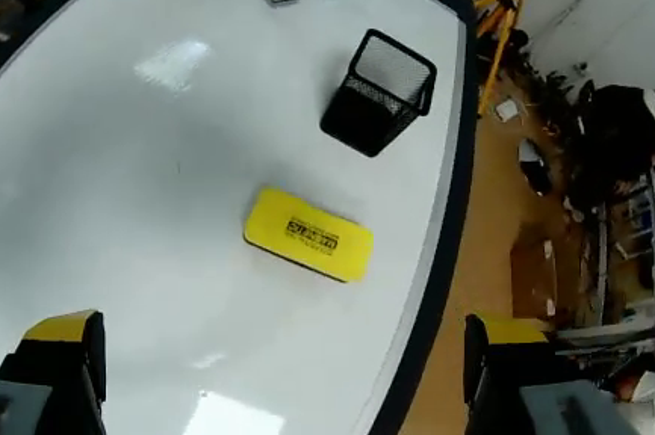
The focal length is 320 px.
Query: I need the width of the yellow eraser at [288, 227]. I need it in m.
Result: Probably around 0.049 m.
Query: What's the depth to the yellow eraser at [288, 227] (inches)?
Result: Roughly 10.4 in from the viewpoint.
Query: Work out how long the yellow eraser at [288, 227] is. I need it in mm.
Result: I'd guess 109 mm.
